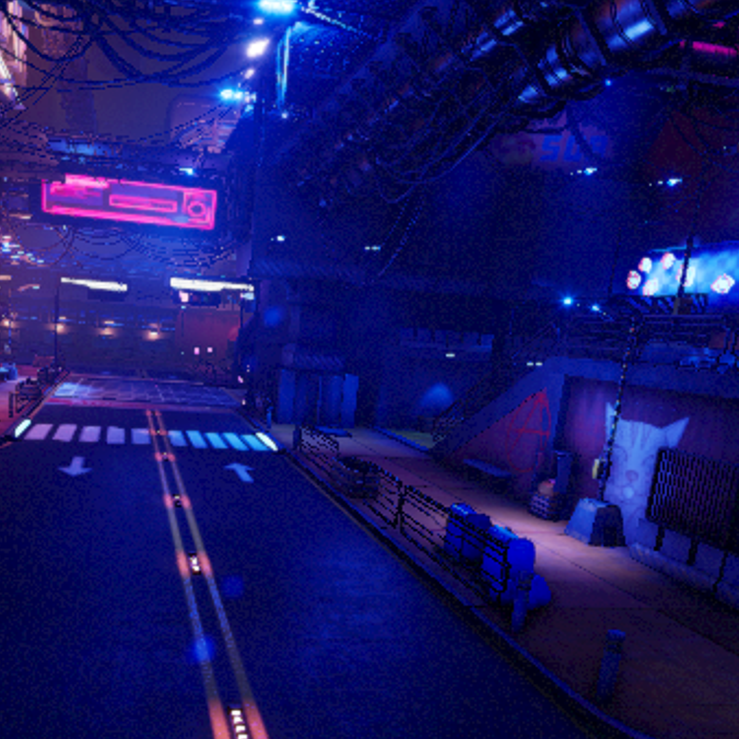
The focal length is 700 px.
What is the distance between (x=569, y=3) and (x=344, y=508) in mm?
12805

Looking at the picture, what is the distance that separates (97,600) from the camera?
1146 centimetres

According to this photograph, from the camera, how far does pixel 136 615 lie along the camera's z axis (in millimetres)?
11093

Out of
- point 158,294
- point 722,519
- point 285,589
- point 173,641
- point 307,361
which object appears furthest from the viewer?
point 158,294

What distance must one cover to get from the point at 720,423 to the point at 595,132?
1119 inches

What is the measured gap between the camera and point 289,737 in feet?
27.2

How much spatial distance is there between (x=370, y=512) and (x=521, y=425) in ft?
23.0

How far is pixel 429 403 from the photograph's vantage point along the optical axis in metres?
37.8

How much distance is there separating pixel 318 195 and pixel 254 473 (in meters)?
13.6

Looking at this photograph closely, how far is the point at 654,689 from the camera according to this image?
10942 mm

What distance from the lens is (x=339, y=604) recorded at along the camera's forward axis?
1294cm

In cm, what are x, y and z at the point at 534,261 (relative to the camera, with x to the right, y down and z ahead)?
(791, -516, 3865)

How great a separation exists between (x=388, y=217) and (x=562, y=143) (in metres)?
10.9

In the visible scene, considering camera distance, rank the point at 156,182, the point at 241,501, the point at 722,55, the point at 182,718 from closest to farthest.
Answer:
the point at 182,718 < the point at 241,501 < the point at 722,55 < the point at 156,182

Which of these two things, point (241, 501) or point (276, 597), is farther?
point (241, 501)

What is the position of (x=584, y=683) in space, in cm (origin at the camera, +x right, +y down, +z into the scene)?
(317, 478, 1079)

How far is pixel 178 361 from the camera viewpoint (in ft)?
242

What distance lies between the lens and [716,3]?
509 inches

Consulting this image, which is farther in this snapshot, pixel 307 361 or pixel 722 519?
pixel 307 361

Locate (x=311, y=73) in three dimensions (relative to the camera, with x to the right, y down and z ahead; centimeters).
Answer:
(-200, -884, 2263)

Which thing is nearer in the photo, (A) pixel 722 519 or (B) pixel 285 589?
(B) pixel 285 589

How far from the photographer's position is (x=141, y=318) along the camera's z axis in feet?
240

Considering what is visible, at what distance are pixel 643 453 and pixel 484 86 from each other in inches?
389
